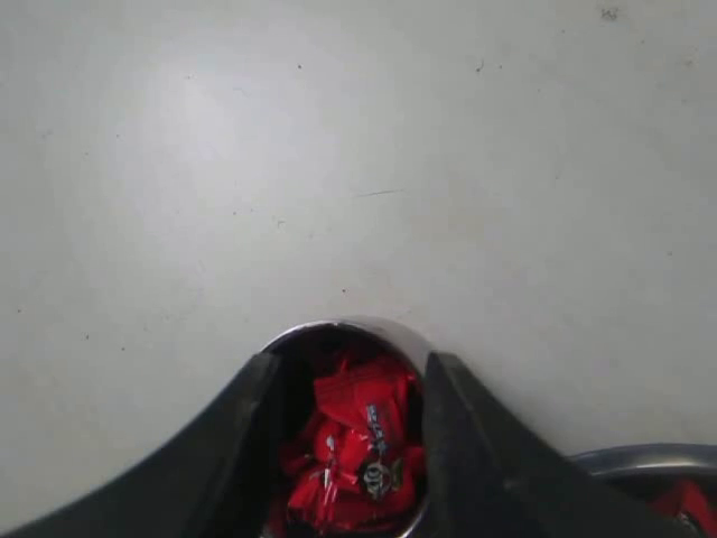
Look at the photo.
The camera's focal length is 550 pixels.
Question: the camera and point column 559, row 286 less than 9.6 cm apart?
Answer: No.

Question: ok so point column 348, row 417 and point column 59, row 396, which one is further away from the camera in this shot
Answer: Point column 59, row 396.

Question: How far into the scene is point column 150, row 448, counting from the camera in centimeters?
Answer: 25.1 cm.

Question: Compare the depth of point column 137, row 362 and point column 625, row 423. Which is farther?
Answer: Point column 137, row 362.

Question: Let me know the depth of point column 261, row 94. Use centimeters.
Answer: 27.3 cm.

